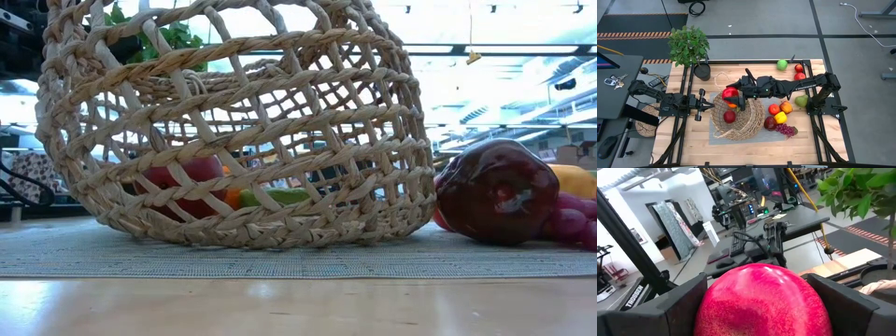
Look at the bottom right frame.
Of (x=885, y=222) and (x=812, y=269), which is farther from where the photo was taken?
(x=885, y=222)

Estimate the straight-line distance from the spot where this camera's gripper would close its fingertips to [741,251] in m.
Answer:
0.850

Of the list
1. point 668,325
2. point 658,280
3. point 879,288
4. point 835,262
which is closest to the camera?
point 668,325

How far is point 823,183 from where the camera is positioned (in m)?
0.329

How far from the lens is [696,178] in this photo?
4847mm

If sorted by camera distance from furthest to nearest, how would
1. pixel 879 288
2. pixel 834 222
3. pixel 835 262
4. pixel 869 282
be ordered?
pixel 834 222 → pixel 835 262 → pixel 869 282 → pixel 879 288

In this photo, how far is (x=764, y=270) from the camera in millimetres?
83

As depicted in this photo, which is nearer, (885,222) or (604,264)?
(885,222)

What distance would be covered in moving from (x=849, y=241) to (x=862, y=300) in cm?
258.1

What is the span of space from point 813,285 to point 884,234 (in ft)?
8.760

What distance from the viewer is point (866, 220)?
2495mm

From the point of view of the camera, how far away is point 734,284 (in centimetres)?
7.9

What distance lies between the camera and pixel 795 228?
2.559 ft

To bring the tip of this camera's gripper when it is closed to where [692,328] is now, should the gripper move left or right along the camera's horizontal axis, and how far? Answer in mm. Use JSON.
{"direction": "left", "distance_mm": 39}

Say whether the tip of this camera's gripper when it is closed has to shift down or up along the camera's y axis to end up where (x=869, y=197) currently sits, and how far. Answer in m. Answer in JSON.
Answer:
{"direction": "up", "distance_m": 0.121}

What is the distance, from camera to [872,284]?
224 mm

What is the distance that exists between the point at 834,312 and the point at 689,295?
7.7cm

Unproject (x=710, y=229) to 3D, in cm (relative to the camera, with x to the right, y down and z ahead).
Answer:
(-69.5, -47.1, 304.1)

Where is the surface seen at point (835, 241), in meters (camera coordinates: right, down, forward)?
(1.404, -0.173, 2.315)

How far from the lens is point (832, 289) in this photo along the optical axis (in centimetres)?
8.1

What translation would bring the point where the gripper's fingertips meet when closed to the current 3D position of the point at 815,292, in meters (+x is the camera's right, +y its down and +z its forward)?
(0.028, 0.003, -0.027)

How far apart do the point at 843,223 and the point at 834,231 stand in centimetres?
32.9

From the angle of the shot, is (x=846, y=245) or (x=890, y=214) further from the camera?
(x=846, y=245)

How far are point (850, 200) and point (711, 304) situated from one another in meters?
0.360

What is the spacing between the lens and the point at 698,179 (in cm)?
485.3

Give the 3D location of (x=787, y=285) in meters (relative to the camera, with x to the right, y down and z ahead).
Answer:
(0.021, 0.016, 0.075)

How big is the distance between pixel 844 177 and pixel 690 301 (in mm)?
350
